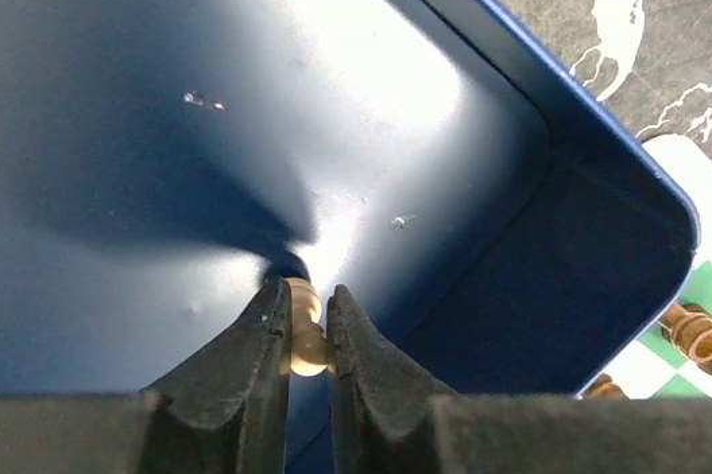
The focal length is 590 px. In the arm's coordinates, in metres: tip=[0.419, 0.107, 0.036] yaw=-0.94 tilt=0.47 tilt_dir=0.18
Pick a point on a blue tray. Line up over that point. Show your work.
Blue tray: at (119, 101)
Spot straight below the gripper: (308, 294)
Offset right in the image ≈ -0.041 m
Offset up in the image ≈ 0.049 m
Image right, in the arm's axes = (cos(yaw), sin(yaw)) = (cos(-0.94), sin(-0.94)) = (0.590, -0.808)
Image up, in the arm's axes = (-sin(yaw), cos(yaw)) = (0.808, 0.590)
Move = offset right × image right + offset up × image up = -0.041 × (0.590, -0.808) + 0.049 × (0.808, 0.590) = (0.015, 0.062) m
Target = tip + move = (0.419, 0.107) + (0.015, 0.062) = (0.434, 0.169) m
Length of the move = √(0.015² + 0.062²) = 0.064 m
Already lined up (within 0.02 m)? 0.064 ≥ 0.02, so no
